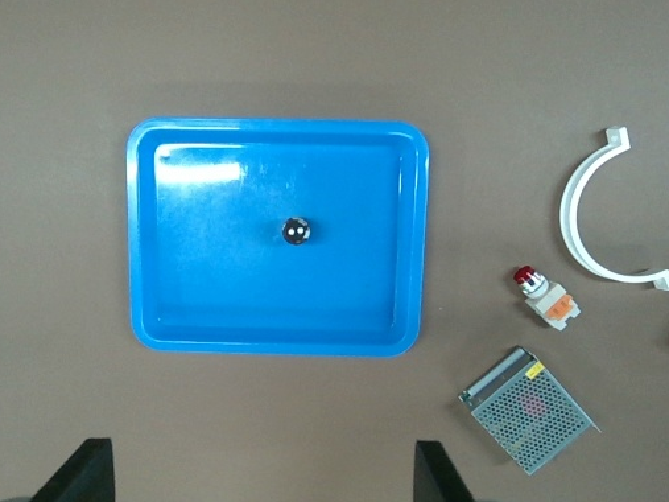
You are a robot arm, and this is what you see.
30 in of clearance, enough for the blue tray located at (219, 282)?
yes

